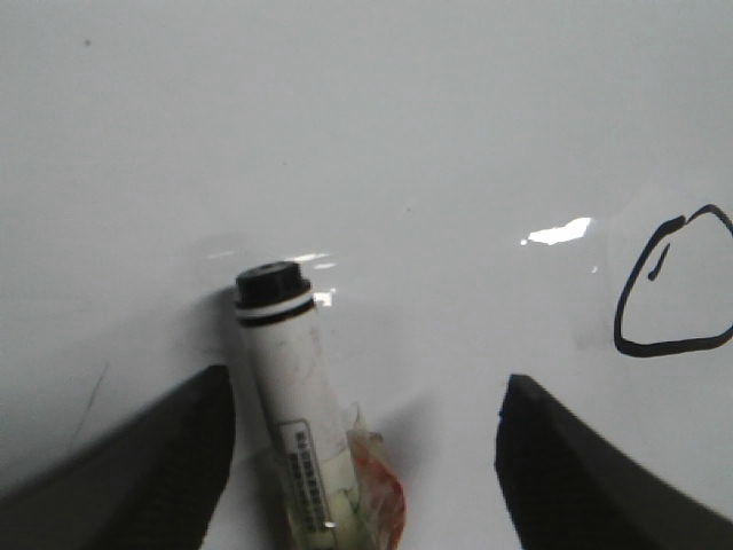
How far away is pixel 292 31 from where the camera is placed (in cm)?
11.7

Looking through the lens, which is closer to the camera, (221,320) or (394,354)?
(221,320)

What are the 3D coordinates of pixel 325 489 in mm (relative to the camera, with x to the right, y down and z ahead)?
(-7, 38, 91)

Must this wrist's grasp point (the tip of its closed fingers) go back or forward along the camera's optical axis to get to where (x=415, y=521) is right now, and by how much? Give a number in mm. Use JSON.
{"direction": "forward", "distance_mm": 23}

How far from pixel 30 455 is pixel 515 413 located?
8.6 centimetres

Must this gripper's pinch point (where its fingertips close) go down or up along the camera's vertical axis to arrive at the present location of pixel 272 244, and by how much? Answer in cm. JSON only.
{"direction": "up", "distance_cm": 3.5}

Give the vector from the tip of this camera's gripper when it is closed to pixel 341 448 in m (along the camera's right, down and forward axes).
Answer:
(-0.004, 0.000, -0.020)

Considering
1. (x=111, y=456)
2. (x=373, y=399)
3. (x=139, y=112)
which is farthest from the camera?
(x=373, y=399)

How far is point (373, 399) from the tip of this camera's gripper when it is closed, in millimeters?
13

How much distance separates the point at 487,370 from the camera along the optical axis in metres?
0.148

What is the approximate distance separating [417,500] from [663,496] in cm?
7.6

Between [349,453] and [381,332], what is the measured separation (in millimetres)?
34

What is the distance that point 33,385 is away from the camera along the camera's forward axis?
3.85 inches

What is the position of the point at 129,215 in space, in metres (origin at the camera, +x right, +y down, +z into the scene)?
(-0.042, -0.006, 0.101)

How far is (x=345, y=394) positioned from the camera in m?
0.125

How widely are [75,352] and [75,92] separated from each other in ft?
0.146

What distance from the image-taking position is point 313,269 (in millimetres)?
119

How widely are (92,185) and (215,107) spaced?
0.026m

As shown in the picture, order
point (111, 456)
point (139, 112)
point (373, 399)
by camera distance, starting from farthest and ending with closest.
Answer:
point (373, 399), point (139, 112), point (111, 456)

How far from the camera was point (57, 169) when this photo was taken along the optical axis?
9.6cm

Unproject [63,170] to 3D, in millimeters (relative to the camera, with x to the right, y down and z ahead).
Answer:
(-51, -14, 96)

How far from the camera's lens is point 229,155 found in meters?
0.110

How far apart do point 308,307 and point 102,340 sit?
3.8 cm

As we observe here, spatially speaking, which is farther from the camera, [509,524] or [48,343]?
[509,524]

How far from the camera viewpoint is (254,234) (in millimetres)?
113

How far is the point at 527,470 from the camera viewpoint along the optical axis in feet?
0.325

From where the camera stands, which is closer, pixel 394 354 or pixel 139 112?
pixel 139 112
